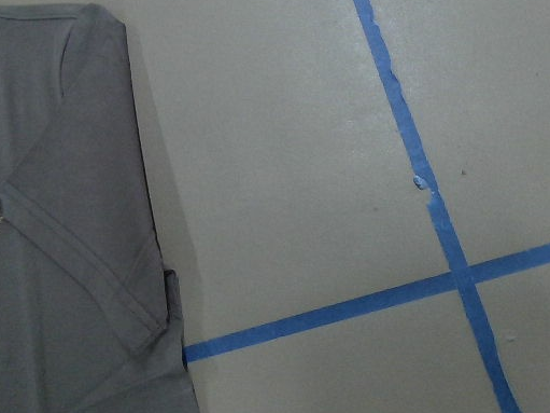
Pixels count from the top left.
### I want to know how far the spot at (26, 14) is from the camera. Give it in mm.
395 millimeters

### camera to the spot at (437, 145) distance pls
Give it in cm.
29.6 centimeters

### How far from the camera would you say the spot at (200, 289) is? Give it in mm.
308 millimeters

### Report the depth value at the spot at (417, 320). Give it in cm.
27.6 centimeters

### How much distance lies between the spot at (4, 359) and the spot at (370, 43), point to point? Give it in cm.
31.4 centimeters

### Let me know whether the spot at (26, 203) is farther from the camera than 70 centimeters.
no

